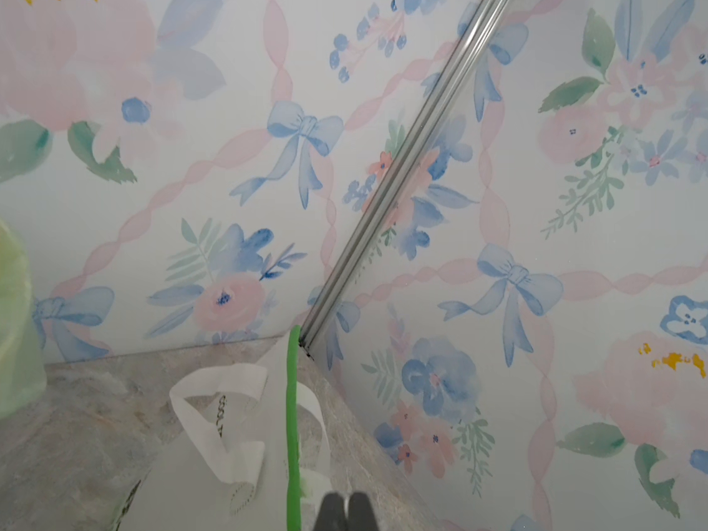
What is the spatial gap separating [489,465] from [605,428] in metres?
0.189

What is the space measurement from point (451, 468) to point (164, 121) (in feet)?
2.223

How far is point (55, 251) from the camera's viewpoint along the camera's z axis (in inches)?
18.89

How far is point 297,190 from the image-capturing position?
684mm

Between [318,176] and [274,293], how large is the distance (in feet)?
0.761

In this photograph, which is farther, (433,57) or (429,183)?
(429,183)

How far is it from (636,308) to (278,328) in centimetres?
62.1

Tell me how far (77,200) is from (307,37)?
1.097 feet

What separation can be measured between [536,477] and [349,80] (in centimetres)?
63.8

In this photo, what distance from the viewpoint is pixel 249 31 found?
490 mm

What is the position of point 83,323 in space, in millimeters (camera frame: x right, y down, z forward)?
(-364, 73, 556)

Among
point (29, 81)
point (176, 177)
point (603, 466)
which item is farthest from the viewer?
point (603, 466)

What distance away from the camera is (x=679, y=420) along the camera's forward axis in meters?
0.552

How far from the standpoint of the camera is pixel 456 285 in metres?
0.747

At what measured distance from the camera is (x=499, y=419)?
27.23 inches

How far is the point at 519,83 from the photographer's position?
0.694 m

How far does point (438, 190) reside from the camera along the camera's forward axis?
2.541 ft

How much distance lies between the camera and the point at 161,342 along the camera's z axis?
0.670 m

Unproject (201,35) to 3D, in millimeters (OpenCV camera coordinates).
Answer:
(-167, -235, 458)

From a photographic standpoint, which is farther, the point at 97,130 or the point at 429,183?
the point at 429,183

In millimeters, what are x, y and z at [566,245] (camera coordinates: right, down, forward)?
(321, -28, 642)

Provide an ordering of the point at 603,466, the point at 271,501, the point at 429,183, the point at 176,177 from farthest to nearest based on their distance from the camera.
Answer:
the point at 429,183 > the point at 603,466 > the point at 176,177 > the point at 271,501

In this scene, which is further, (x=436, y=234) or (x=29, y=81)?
(x=436, y=234)
